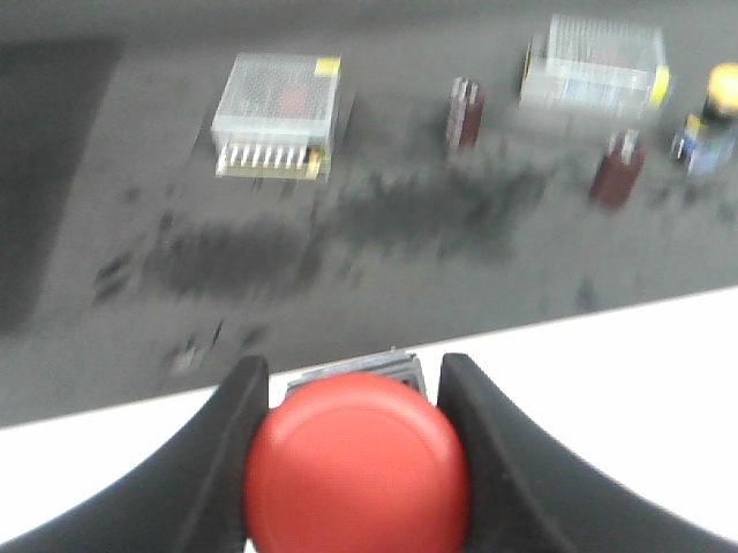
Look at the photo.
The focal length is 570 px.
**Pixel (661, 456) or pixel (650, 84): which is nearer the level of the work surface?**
pixel (661, 456)

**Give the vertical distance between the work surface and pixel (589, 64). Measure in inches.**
1.4

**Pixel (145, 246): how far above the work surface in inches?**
0.0

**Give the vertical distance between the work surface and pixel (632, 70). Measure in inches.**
1.4

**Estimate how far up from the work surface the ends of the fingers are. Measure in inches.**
8.1

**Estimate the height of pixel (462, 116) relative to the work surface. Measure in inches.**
1.4

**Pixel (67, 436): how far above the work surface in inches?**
0.8

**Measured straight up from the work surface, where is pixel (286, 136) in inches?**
1.3

